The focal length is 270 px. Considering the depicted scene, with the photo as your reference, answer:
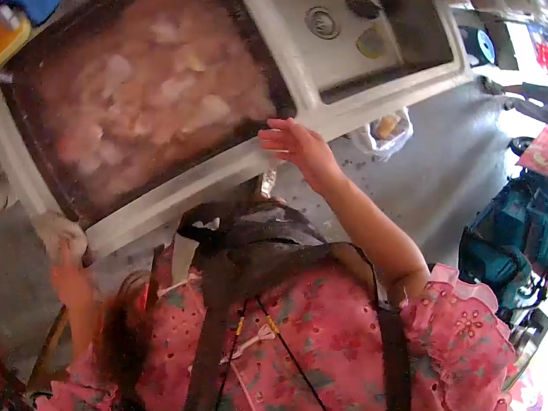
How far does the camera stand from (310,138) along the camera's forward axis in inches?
14.80

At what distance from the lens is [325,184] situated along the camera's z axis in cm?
38.2

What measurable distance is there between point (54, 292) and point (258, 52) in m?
0.665

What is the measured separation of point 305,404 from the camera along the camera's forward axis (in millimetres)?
155

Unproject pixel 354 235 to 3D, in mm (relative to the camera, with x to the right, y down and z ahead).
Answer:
(115, 41, 376)

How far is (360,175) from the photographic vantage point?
1.527 meters

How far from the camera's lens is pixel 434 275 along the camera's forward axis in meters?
0.214

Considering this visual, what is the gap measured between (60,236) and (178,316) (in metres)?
0.362

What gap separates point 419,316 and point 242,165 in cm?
40.3

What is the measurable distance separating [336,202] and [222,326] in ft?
0.785

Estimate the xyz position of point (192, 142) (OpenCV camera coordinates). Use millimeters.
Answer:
(-160, -128, 523)

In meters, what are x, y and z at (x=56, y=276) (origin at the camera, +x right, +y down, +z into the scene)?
(-0.411, 0.133, 0.386)

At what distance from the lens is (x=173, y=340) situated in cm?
20.6

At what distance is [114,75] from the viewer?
0.446 metres

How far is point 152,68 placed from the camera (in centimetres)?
45.9

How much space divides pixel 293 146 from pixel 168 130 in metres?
0.255

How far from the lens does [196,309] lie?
0.235 meters
